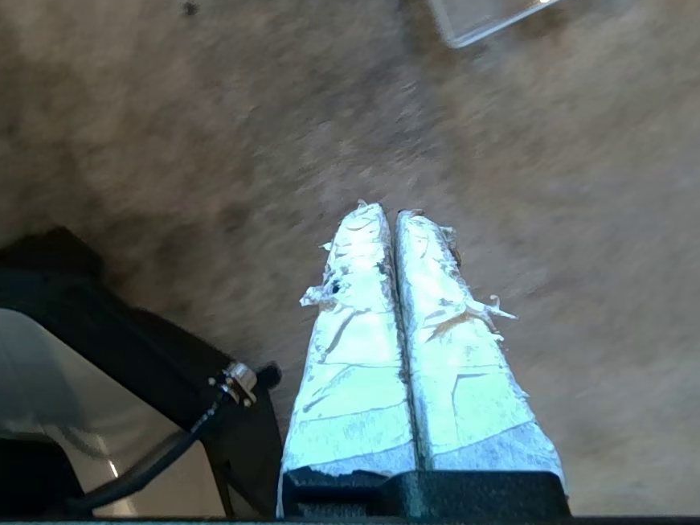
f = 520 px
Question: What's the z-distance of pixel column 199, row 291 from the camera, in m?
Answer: 0.595

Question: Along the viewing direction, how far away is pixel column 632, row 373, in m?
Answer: 0.620

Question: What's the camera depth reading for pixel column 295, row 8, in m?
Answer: 0.506

